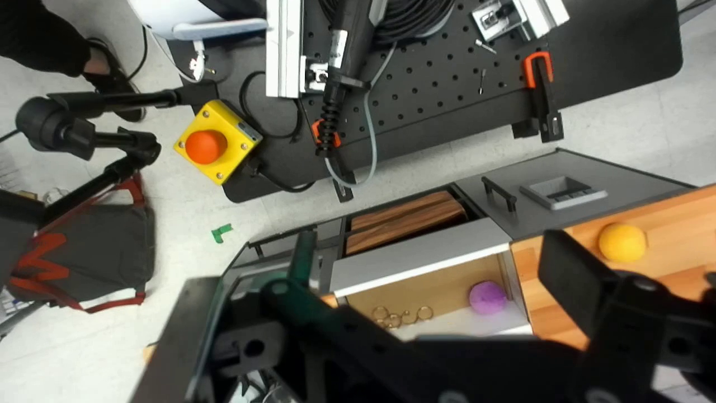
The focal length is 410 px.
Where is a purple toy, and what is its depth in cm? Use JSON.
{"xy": [487, 297], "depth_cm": 82.1}
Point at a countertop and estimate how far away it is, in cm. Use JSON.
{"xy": [679, 218], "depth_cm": 69.3}
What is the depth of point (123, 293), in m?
1.490
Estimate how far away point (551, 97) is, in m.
0.571
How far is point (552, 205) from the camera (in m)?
0.838
